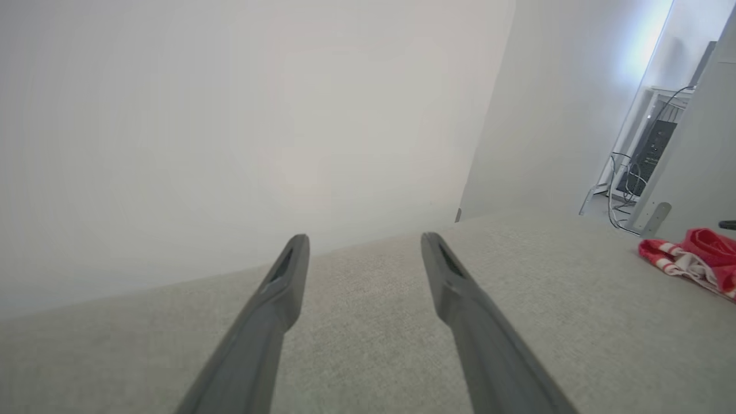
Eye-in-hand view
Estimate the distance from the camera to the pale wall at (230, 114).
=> 0.345 metres
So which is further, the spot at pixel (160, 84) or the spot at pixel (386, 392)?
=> The spot at pixel (160, 84)
